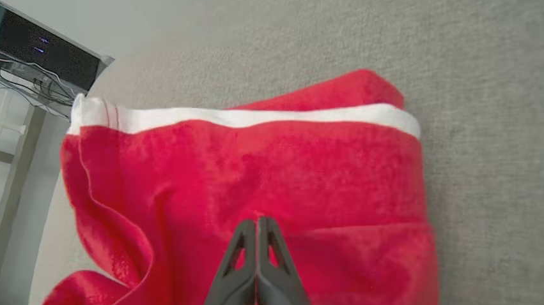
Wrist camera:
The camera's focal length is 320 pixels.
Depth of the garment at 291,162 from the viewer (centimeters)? 14.5 cm.
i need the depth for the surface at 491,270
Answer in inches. 4.5 in.
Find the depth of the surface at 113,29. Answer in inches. 32.6 in.
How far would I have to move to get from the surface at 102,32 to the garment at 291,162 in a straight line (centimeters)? 88.7 cm.
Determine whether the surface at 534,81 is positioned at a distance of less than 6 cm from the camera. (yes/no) No.
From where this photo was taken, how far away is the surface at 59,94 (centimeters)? 149.2 cm.
